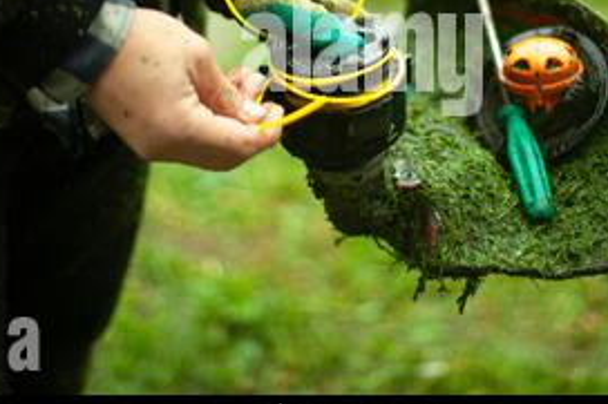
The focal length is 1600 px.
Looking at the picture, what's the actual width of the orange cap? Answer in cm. 5.9
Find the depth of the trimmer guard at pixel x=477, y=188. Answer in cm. 116.6
